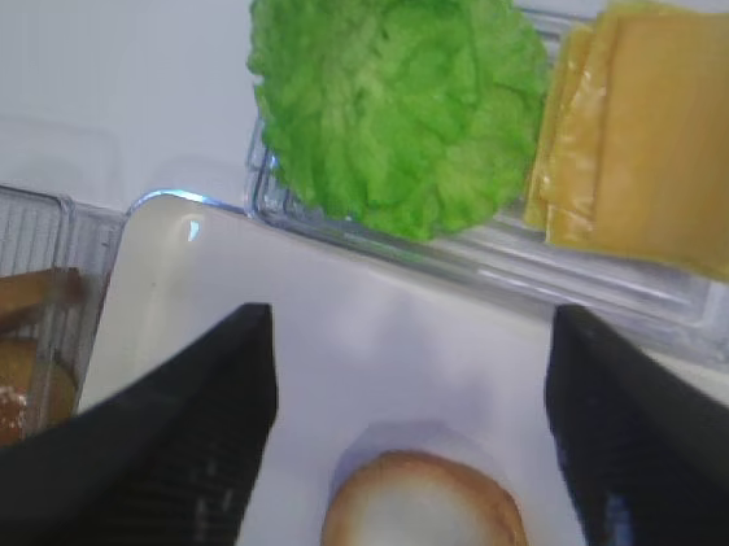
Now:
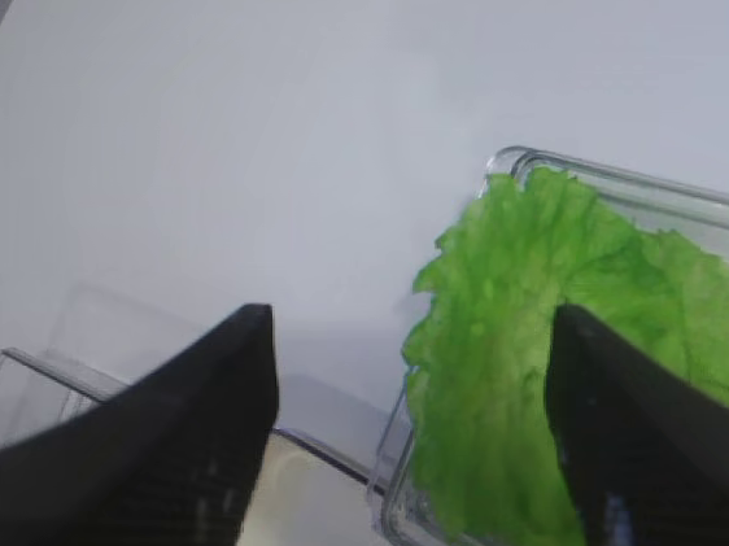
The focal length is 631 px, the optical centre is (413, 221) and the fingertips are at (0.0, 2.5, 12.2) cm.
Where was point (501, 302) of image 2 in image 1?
[324, 24]
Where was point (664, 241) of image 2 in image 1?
out of view
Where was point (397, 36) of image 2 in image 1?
out of view
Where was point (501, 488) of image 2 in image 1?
[344, 176]
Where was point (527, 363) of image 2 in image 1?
[357, 83]
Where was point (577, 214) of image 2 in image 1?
out of view
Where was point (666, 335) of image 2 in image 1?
[460, 51]
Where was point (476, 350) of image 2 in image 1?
[306, 60]
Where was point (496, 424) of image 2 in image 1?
[334, 127]
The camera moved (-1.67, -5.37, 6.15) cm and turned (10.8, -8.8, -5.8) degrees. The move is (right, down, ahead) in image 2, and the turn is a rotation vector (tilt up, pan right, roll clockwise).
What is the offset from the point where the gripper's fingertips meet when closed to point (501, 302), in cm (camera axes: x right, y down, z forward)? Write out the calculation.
In image 1: (324, 24)
Lens distortion: small
With the camera's turn undone = (324, 24) rotated by (-10.8, 8.8, 5.8) degrees = (437, 147)
Parallax in y = 147 − 302 = -155 px
Pixels from centre = 147 − 221 = -74 px
Depth = (focal length × move down − pixels from centre × move ahead) / parallax = (631 × (-5.37) − (-74) × 6.15) / (-155) = (-3388.47 − (-455.1)) / (-155) = -2933.37 / (-155) = 18.9 cm
Right of the camera = (x − centre x) × depth / focal length = (501 − 413) × 18.9 / 631 = 2.6 cm
Down from the camera = (y − centre y) × depth / focal length = (302 − 221) × 18.9 / 631 = 2.4 cm
Offset = (right, down, depth) − fingertips = (2.6, 2.4, 18.9) − (0.0, 2.5, 12.2) = (2.6, -0.1, 6.7) cm
Is that point where the fingertips would close? no
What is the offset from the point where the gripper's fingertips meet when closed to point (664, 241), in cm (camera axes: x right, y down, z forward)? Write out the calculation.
In image 1: out of view, so can't triangulate
Depth by eye ≈ 21.7 cm
Right of the camera = (x − centre x) × depth / focal length = (664 − 413) × 21.7 / 631 = 8.6 cm
Down from the camera = (y − centre y) × depth / focal length = (241 − 221) × 21.7 / 631 = 0.7 cm
Offset = (right, down, depth) − fingertips = (8.6, 0.7, 21.7) − (0.0, 2.5, 12.2) = (8.6, -1.8, 9.5) cm
Is that point where the fingertips would close? no
